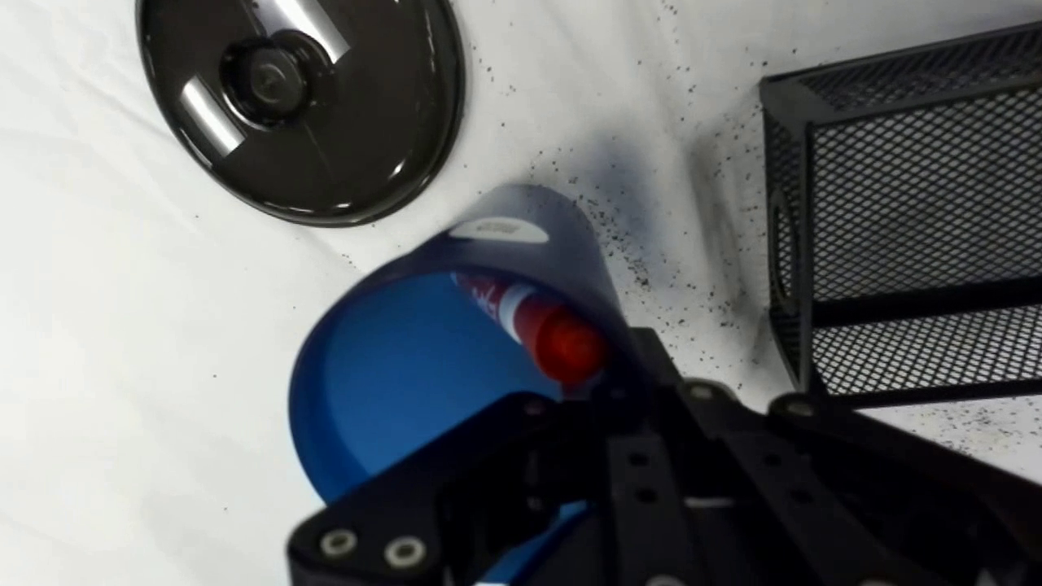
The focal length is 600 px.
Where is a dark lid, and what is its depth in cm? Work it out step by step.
Position in the image: (350, 139)
Edge pixels: (162, 113), (461, 113)
Size in the image = 461 - 162 = 299 px
Real size: about 10.9 cm
Depth = focal length * real size / size in the image = 600 * 10.9 / 299 = 21.9 cm
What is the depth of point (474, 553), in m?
0.103
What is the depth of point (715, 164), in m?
0.218
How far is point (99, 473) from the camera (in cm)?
34.1
